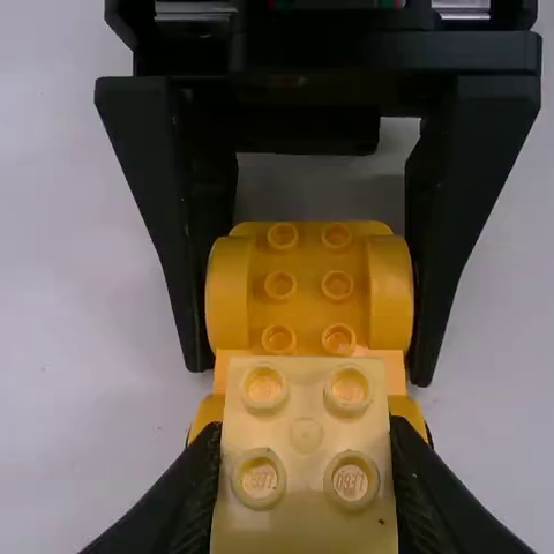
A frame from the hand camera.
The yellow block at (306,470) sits 1.3 cm from the gripper's fingertips.
